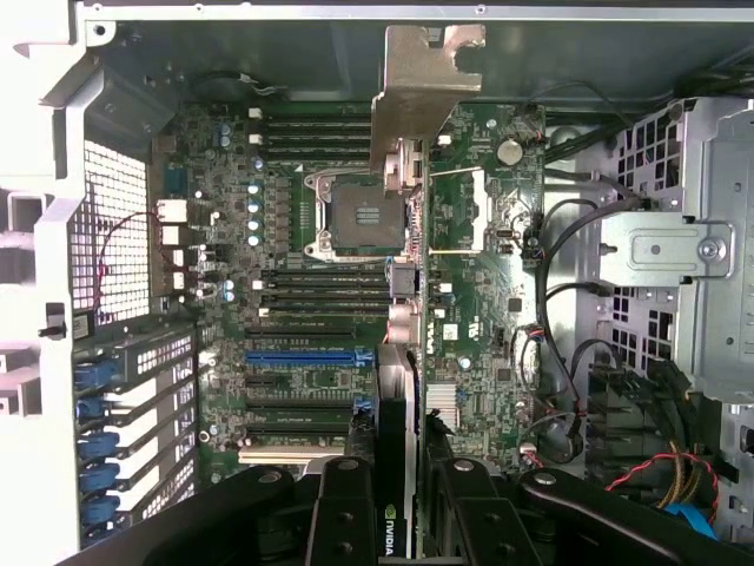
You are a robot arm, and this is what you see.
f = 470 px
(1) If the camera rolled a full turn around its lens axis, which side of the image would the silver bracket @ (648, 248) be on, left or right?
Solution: right
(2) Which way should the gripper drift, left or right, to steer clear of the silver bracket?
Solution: left
